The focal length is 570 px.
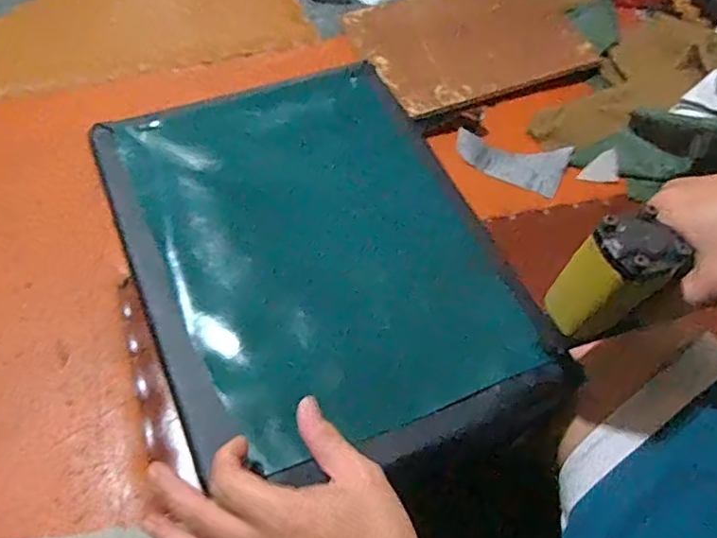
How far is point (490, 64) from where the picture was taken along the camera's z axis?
42.17 inches

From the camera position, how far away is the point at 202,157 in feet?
1.708

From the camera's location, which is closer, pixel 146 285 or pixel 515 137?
pixel 146 285

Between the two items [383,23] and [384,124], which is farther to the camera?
[383,23]

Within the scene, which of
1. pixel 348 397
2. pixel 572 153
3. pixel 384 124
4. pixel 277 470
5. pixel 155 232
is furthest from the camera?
pixel 572 153

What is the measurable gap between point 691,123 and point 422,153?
0.549m

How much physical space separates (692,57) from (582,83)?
172 millimetres

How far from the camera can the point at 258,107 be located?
556mm

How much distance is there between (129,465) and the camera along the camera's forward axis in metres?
0.657

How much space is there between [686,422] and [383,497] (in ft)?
0.886

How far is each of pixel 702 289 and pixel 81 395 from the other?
0.669 meters

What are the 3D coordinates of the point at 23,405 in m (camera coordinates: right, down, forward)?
(-0.420, 0.170, 0.673)

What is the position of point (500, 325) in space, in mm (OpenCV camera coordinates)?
(116, 48, 471)

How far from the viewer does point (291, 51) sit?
108.7 centimetres

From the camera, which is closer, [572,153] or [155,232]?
[155,232]

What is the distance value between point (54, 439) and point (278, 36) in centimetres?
82.1

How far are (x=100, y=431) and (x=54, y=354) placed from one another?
124 mm

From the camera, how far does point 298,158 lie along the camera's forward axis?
53.6 cm

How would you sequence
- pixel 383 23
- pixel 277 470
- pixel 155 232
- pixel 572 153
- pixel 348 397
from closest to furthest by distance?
1. pixel 277 470
2. pixel 348 397
3. pixel 155 232
4. pixel 572 153
5. pixel 383 23

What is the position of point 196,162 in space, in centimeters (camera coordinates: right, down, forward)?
(-15.0, -9.7, 51.7)

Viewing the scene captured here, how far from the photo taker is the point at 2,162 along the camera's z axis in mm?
863

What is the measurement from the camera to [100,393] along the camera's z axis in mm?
696

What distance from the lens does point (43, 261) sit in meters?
0.757
